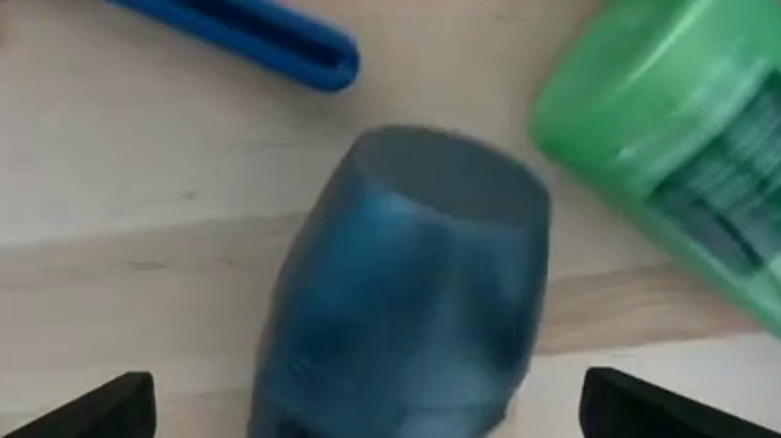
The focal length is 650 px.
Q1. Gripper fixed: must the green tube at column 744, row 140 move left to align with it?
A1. Yes

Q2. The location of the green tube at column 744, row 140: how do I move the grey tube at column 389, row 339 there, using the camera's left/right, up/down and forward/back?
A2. Right 0.054 meters, up 0.030 meters and forward 0.002 meters

